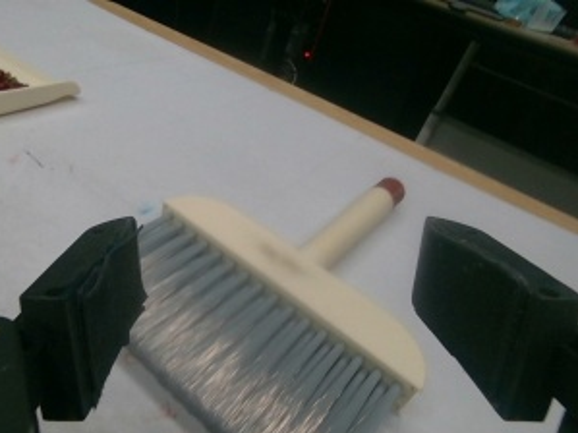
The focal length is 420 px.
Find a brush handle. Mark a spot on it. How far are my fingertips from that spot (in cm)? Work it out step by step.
Where the fingertips would meet: pixel (278, 256), depth: about 11.2 cm
Brush handle: pixel (329, 246), depth: about 25.0 cm
Ahead = object depth - fingertip depth = 25.0 - 11.2 = 13.8 cm
Right of the fingertips: about 4.1 cm
Down from the fingertips: about 0.2 cm
Straight-line distance = sqrt(ahead^2 + right^2 + down^2) = sqrt(13.8^2 + 4.1^2 + 0.2^2) = 14.4 cm
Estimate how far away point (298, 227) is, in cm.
28.7
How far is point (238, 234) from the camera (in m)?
0.228
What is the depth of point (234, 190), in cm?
30.4
